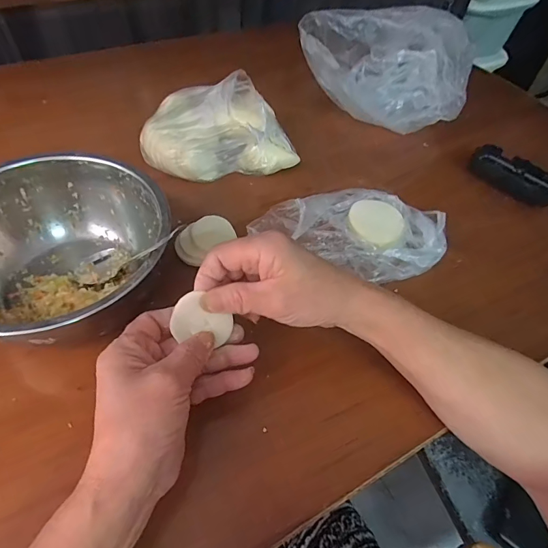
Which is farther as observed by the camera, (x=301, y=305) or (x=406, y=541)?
(x=406, y=541)

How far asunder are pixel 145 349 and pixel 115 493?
8.7cm

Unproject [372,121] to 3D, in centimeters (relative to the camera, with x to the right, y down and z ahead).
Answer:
(13.6, -21.3, 56.2)

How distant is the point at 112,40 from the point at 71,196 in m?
0.520

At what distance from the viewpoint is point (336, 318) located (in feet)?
0.952

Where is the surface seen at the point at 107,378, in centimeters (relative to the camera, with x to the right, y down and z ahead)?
(-10.3, 6.4, 24.4)

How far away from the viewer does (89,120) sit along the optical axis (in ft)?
3.065

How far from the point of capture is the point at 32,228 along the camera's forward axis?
389 mm

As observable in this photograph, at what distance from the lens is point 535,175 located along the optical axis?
53.2cm

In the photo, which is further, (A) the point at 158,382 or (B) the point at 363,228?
(B) the point at 363,228

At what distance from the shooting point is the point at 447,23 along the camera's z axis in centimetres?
52.4

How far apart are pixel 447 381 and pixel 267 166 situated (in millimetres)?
312

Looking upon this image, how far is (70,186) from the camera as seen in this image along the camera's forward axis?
0.389 m

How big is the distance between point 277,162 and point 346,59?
8.46 inches

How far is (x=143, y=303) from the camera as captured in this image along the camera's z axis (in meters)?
0.336

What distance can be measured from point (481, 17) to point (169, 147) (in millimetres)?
1407

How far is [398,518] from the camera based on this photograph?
1.049m

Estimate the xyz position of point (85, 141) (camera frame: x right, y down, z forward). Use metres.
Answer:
(-0.455, -0.319, 0.958)

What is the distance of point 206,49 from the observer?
2.874ft

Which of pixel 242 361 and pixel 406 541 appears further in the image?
pixel 406 541

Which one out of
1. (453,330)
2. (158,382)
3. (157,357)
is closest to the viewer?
(158,382)

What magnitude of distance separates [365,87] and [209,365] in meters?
0.486

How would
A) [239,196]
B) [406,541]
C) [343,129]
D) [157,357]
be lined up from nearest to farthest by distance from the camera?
[157,357]
[239,196]
[343,129]
[406,541]
